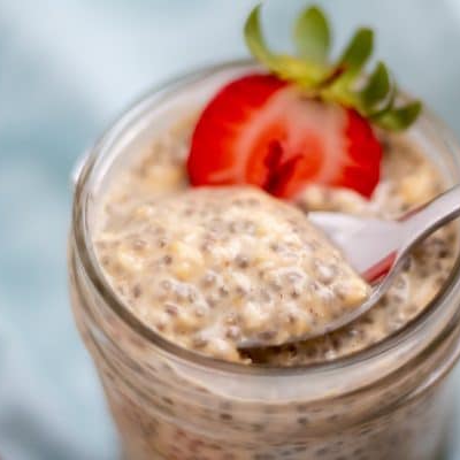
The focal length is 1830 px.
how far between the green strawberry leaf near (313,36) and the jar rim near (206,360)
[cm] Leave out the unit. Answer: 6.7
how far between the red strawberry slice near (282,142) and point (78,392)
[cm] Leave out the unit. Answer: 8.5
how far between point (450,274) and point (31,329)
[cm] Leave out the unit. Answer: 11.6
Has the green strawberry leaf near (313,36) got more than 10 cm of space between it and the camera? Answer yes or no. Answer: Yes
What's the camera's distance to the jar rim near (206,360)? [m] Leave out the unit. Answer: 0.289
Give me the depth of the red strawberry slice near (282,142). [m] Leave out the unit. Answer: 0.327
